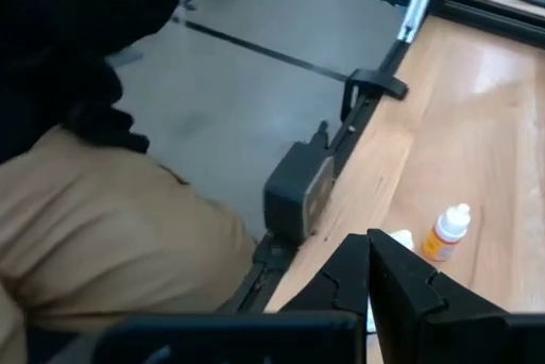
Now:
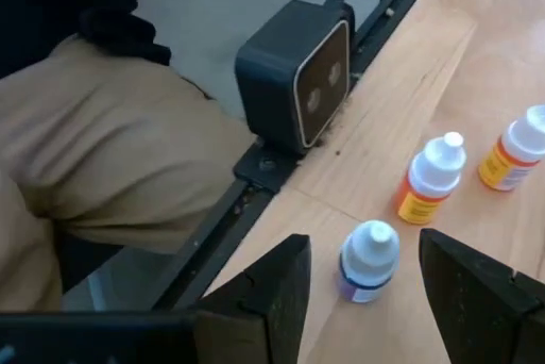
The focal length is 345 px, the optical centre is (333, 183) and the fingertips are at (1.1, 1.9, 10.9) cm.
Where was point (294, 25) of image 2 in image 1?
[300, 162]
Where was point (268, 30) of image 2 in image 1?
[284, 166]
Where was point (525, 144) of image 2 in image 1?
[449, 231]
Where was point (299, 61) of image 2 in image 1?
[306, 187]
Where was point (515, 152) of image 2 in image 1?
[444, 236]
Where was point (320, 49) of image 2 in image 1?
[318, 179]
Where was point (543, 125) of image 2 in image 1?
[457, 220]
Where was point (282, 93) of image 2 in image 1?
[296, 207]
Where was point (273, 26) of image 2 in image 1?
[286, 163]
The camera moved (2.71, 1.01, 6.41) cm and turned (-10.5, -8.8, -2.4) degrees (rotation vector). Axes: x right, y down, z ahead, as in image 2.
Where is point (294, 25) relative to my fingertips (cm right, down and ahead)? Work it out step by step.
Match in image 1: (300, 162)
Lens distortion: small
With the camera's turn undone = (300, 162) rotated by (10.5, 8.8, 2.4) degrees = (355, 97)
Disparity in y = 97 - 25 = 72 px
Pixels from centre = 97 - 183 = -86 px
Depth = (focal length · move down - pixels from centre · move ahead) / disparity = (345 · 1.01 - (-86) · 6.41) / 72 = (348.45 - (-551.26)) / 72 = 899.71 / 72 = 12.5 cm
Right of the camera = (x - centre x) · depth / focal length = (294 - 333) · 12.5 / 345 = -1.4 cm
Down from the camera = (y - centre y) · depth / focal length = (25 - 183) · 12.5 / 345 = -5.7 cm
Offset = (right, down, depth) - fingertips = (-1.4, -5.7, 12.5) - (1.1, 1.9, 10.9) = (-2.5, -7.6, 1.6) cm
Between the fingers? no
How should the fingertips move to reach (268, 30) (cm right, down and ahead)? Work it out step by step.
Match in image 1: (284, 166)
Lens distortion: small
With the camera's turn undone = (284, 166) rotated by (10.5, 8.8, 2.4) degrees = (339, 101)
Disparity in x = 339 - 268 = 71 px
Pixels from centre = 339 - 333 = 6 px
Depth = (focal length · move right - pixels from centre · move ahead) / disparity = (345 · 2.71 - 6 · 6.41) / 71 = (934.95 - 38.46) / 71 = 896.49 / 71 = 12.6 cm
Right of the camera = (x - centre x) · depth / focal length = (268 - 333) · 12.6 / 345 = -2.4 cm
Down from the camera = (y - centre y) · depth / focal length = (30 - 183) · 12.6 / 345 = -5.6 cm
Offset = (right, down, depth) - fingertips = (-2.4, -5.6, 12.6) - (1.1, 1.9, 10.9) = (-3.5, -7.5, 1.7) cm
Between the fingers? no
